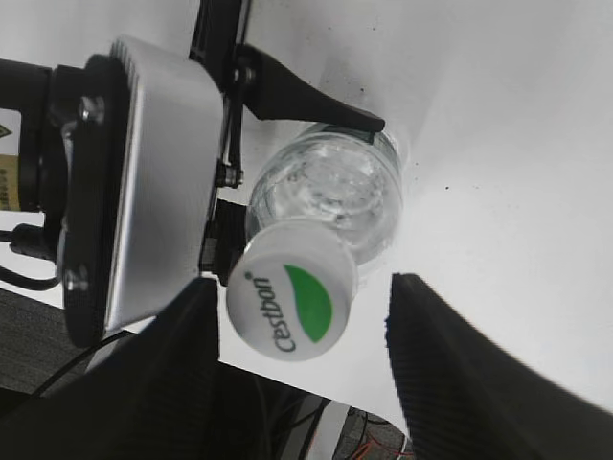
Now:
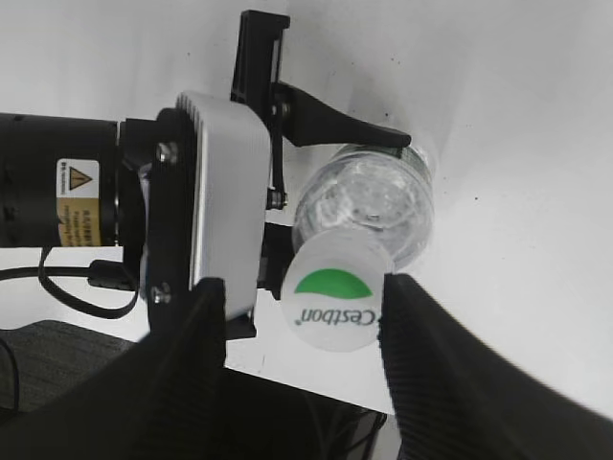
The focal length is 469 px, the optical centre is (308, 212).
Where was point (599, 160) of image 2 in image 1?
[575, 159]
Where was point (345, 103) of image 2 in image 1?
[317, 74]
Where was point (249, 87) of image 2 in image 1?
[209, 45]
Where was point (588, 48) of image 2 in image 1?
[579, 39]
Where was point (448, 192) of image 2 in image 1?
[418, 179]
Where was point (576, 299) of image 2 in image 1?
[535, 299]
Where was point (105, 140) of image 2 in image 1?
[31, 88]
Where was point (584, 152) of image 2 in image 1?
[561, 150]
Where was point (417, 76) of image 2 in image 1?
[397, 51]
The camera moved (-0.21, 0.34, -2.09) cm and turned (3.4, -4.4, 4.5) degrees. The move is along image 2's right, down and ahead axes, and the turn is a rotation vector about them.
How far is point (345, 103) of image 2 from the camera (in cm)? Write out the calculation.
Same point in image 1: (317, 74)
Lens distortion: small
With the camera's turn undone = (317, 74) rotated by (-3.4, 4.4, -4.5) degrees = (343, 102)
Shift in x = 343 - 345 = -2 px, too small to triangulate
Depth: about 28.7 cm
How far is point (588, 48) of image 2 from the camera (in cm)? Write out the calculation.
Same point in image 1: (579, 39)
Lens distortion: small
With the camera's turn undone = (579, 39) rotated by (-3.4, 4.4, -4.5) degrees = (609, 40)
Shift in x = 609 - 588 = 21 px
Pixels from centre = 609 - 308 = 301 px
Depth = (focal length * move right - pixels from centre * move ahead) / shift = (469 * (-0.21) - 301 * (-2.09)) / 21 = (-98.49 - (-629.09)) / 21 = 530.6 / 21 = 25.3 cm
